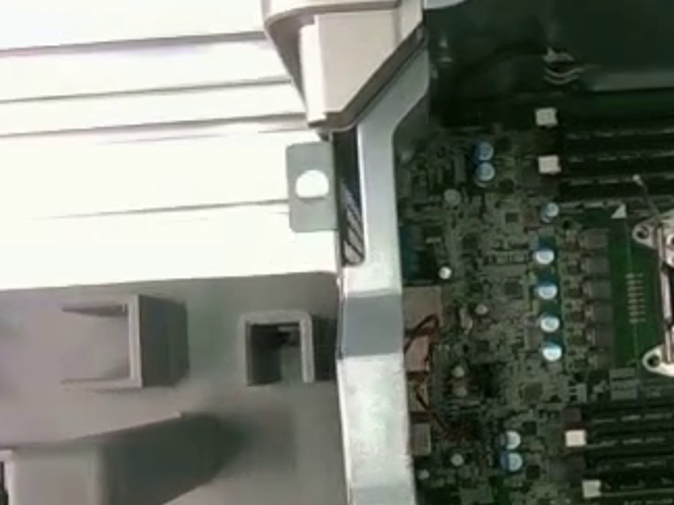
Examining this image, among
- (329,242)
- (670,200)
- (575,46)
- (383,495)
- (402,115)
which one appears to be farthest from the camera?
(329,242)

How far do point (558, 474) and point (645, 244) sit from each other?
108mm

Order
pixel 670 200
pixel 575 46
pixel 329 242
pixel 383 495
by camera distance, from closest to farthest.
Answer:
pixel 383 495 < pixel 575 46 < pixel 670 200 < pixel 329 242

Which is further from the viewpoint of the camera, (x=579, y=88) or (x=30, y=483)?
(x=579, y=88)

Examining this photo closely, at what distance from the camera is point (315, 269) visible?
0.380 m

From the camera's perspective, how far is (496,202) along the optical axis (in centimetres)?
35.8

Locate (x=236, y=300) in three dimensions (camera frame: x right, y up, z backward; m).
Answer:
(-0.044, -0.022, -0.380)

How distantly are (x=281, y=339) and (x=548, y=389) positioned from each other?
4.61 inches

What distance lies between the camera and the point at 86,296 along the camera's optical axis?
38.7 cm

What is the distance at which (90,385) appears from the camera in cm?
34.4

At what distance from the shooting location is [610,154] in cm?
35.3

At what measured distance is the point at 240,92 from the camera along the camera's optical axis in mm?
397

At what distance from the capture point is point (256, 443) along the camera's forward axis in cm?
37.0

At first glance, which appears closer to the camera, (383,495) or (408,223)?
(383,495)

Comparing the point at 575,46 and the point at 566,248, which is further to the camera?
the point at 566,248

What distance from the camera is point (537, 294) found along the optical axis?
34.5 centimetres

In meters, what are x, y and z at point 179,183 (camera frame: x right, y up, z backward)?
(-0.070, 0.031, -0.395)

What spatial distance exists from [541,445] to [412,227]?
110 millimetres

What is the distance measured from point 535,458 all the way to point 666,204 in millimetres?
125

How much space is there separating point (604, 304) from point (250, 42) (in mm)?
202

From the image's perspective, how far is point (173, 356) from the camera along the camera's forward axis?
373mm

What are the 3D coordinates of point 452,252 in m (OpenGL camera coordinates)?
(0.051, 0.000, -0.358)

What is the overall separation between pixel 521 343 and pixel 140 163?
0.632ft
